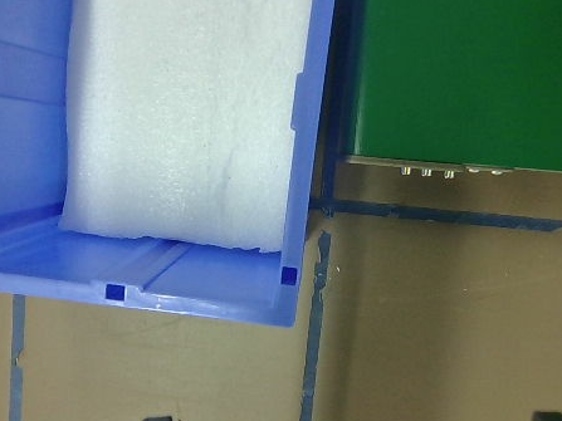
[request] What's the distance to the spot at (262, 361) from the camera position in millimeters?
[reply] 470
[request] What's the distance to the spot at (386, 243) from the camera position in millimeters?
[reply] 452
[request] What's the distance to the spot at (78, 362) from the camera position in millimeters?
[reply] 478
